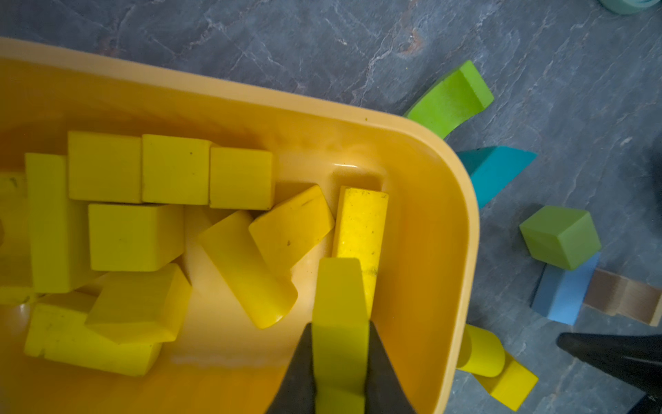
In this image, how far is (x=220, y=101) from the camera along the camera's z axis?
0.082 metres

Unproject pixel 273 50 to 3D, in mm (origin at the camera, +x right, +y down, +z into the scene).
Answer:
(-37, -87, 141)

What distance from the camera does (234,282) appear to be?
128 millimetres

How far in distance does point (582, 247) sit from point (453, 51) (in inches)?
6.18

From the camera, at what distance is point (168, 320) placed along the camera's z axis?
12.1 cm

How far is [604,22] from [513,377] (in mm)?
259

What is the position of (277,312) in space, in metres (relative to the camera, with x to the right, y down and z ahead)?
(-0.032, 0.058, 0.133)

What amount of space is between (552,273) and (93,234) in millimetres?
304

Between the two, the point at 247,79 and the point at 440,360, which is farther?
the point at 247,79

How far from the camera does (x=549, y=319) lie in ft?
0.672

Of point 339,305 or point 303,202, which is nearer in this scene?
point 339,305

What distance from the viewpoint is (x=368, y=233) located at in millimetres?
146

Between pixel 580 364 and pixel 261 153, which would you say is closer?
pixel 261 153

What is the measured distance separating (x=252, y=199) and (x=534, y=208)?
215mm

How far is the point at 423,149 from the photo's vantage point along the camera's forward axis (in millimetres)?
99

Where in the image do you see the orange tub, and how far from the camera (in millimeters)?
(461,215), 103 millimeters

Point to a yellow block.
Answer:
[338, 286]

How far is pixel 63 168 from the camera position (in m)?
0.104

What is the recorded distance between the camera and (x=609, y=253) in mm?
206
